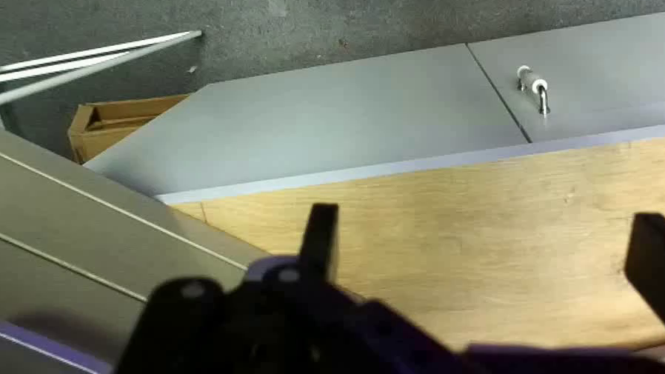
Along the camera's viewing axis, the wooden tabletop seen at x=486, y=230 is 57 cm out.
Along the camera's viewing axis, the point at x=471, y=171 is 55 cm out.
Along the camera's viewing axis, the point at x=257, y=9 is 140 cm out.
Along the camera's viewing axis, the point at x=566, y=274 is 58 cm out.
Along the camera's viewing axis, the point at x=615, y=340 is 60 cm out.
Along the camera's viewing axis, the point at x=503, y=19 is 133 cm out.
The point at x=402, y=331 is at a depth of 9 cm.
